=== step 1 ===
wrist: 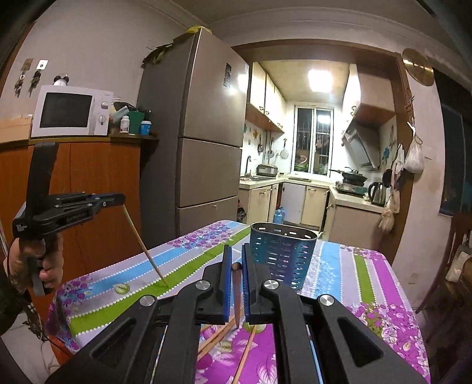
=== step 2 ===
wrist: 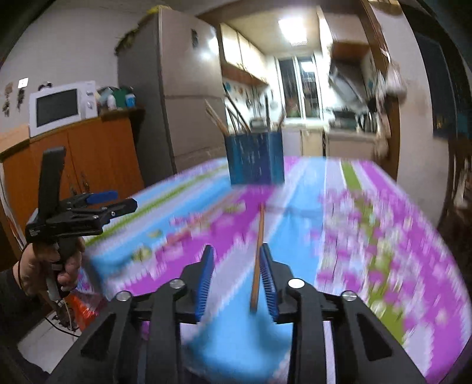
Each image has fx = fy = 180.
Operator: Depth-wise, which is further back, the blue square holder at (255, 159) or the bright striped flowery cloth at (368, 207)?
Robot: the blue square holder
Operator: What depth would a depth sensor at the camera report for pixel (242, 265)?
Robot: 0.7 feet
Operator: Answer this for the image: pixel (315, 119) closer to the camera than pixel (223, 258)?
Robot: nope
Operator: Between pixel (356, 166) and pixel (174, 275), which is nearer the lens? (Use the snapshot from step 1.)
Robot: pixel (174, 275)
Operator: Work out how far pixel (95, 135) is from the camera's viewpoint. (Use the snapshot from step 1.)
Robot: 2.1 feet
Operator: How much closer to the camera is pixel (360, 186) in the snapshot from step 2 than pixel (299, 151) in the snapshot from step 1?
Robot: 9.4 feet
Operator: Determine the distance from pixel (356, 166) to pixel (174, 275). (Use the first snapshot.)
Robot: 10.5 feet
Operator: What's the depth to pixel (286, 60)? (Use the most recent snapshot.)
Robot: 8.4 feet
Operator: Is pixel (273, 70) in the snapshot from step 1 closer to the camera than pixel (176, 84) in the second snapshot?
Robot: nope
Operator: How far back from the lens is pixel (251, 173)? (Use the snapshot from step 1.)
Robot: 9.7 feet
